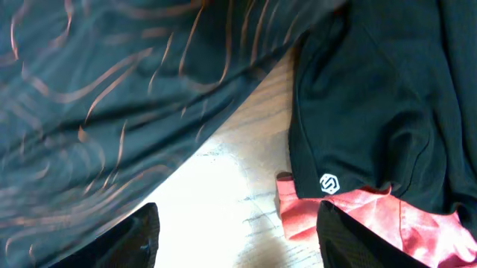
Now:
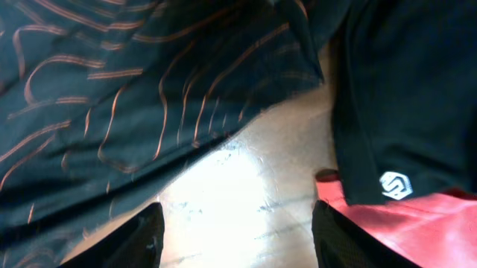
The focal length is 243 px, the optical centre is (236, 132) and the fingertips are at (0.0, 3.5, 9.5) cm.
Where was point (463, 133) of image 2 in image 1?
[370, 148]
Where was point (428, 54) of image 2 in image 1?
[348, 96]
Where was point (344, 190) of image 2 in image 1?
[296, 187]
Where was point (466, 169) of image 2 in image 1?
[373, 172]
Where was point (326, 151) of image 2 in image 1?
[284, 159]
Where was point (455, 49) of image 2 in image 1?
[363, 94]
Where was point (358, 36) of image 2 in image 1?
[305, 81]
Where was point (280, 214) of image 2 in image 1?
[250, 206]
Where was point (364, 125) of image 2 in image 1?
[308, 141]
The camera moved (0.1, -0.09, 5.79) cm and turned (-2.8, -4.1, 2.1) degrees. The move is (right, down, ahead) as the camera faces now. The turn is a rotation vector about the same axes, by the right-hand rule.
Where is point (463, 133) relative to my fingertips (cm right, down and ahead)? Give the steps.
In image 1: (370, 148)
Lens distortion: small
With the camera's turn undone = (370, 148) rotated by (2.8, 4.1, -2.1) degrees = (394, 131)
Shift in x = 394 - 463 = -69 px
Pixels from centre = 394 - 236 = 158 px
Depth = (focal length * move right - pixels from centre * move ahead) / shift = (243 * 0.1 - 158 * 5.79) / (-69) = (24.3 - 914.82) / (-69) = -890.52 / (-69) = 12.9 cm
Right of the camera ~ 12.2 cm
Down from the camera ~ 0.0 cm
From the fingertips = (right, down, depth) - fingertips = (12.2, 0.0, 12.9) - (0.0, 3.5, 9.5) = (12.2, -3.5, 3.4) cm
Between the fingers? no
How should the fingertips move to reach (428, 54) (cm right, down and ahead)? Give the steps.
In image 1: (348, 96)
Lens distortion: small
With the camera's turn undone = (348, 96) rotated by (2.8, 4.1, -2.1) degrees = (369, 78)
Shift in x = 369 - 428 = -59 px
Pixels from centre = 369 - 236 = 133 px
Depth = (focal length * move right - pixels from centre * move ahead) / shift = (243 * 0.1 - 133 * 5.79) / (-59) = (24.3 - 770.07) / (-59) = -745.77 / (-59) = 12.6 cm
Right of the camera ~ 10.1 cm
Down from the camera ~ -4.1 cm
From the fingertips = (right, down, depth) - fingertips = (10.1, -4.1, 12.6) - (0.0, 3.5, 9.5) = (10.1, -7.6, 3.1) cm
Between the fingers? no
